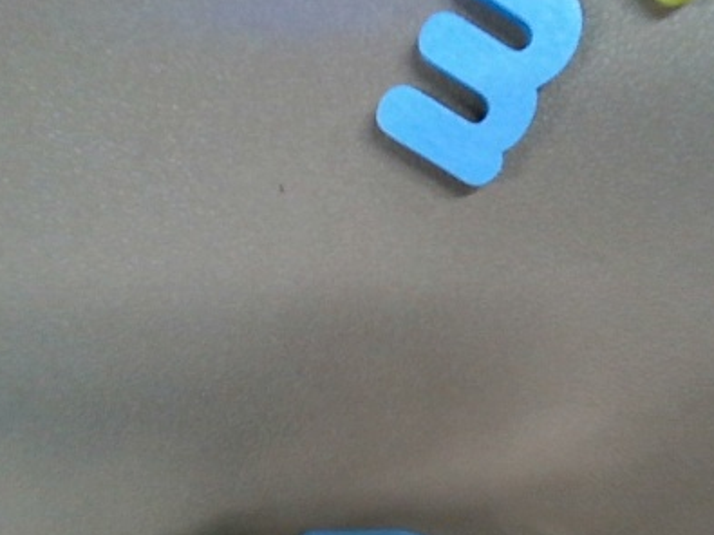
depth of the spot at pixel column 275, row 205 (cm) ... 13.6
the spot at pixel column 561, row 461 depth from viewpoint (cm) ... 13.8
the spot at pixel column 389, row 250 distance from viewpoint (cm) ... 13.5
